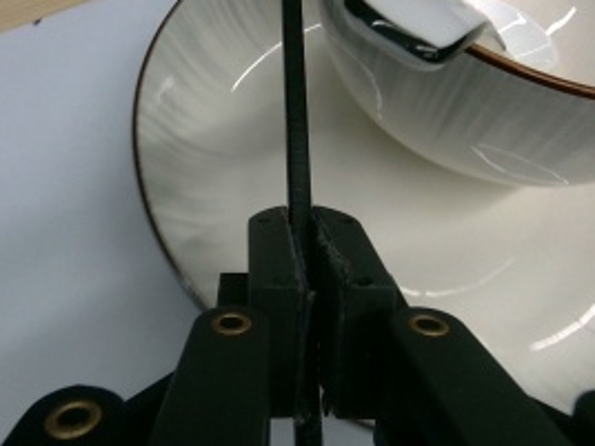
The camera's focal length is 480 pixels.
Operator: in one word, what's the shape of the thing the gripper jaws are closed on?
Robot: stick
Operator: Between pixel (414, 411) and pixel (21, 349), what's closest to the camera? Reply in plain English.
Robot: Of pixel (414, 411) and pixel (21, 349), the shallower in depth is pixel (414, 411).
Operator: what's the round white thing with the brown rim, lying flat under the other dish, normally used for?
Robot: serving or holding food
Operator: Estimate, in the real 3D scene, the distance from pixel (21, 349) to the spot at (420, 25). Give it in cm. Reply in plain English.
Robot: The distance of pixel (21, 349) from the spot at (420, 25) is about 12.7 cm.
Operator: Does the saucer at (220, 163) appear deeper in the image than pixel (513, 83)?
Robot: Yes.
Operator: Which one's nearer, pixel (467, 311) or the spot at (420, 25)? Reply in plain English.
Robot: Out of pixel (467, 311) and the spot at (420, 25), closest to the camera is the spot at (420, 25).
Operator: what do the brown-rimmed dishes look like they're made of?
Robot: glazed ceramic or porcelain
